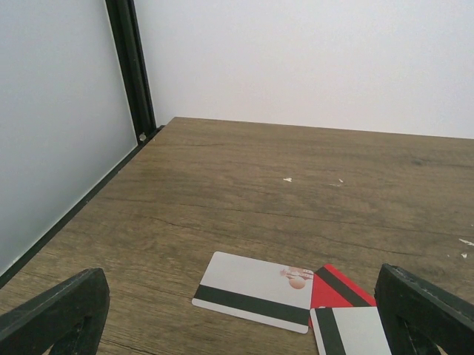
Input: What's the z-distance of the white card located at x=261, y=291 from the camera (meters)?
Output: 0.224 m
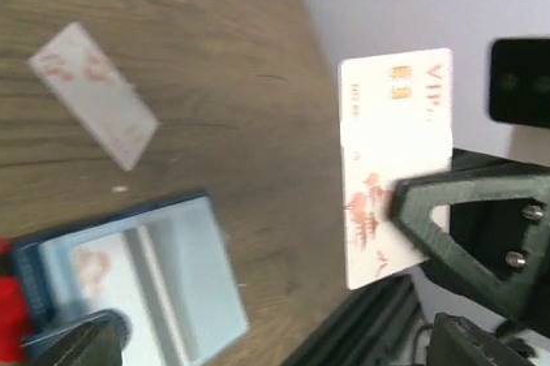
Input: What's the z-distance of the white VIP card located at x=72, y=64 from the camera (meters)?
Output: 0.304 m
